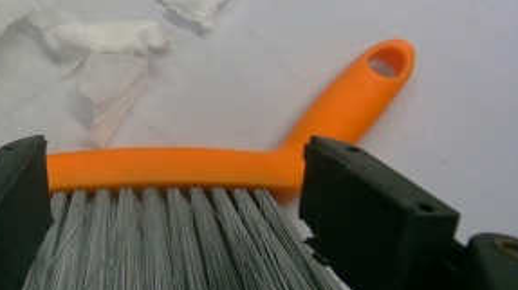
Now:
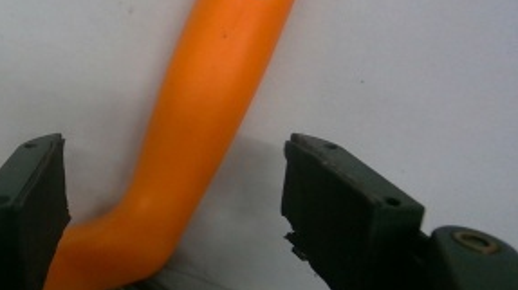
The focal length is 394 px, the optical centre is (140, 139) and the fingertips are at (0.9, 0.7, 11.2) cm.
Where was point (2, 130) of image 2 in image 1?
[194, 105]
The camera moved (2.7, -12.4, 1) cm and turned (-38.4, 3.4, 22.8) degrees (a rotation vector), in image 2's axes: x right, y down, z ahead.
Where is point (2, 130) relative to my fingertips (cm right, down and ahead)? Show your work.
Same point in image 1: (194, 105)
Lens distortion: small
Corrected for the turn = (194, 105) rotated by (38.4, -3.4, -22.8) degrees = (95, -246)
Parallax in y = -246 - 130 = -376 px
Pixels from centre = -246 - 139 = -385 px
Depth = (focal length × move down - pixels from centre × move ahead) / parallax = (394 × (-12.4) - (-385) × 1) / (-376) = (-4885.6 - (-385)) / (-376) = -4500.6 / (-376) = 12.0 cm
Right of the camera = (x - centre x) × depth / focal length = (2 - 140) × 12.0 / 394 = -4.2 cm
Down from the camera = (y - centre y) × depth / focal length = (130 - 139) × 12.0 / 394 = -0.3 cm
Offset = (right, down, depth) - fingertips = (-4.2, -0.3, 12.0) - (0.9, 0.7, 11.2) = (-5.1, -1.0, 0.8) cm
Between the fingers? no
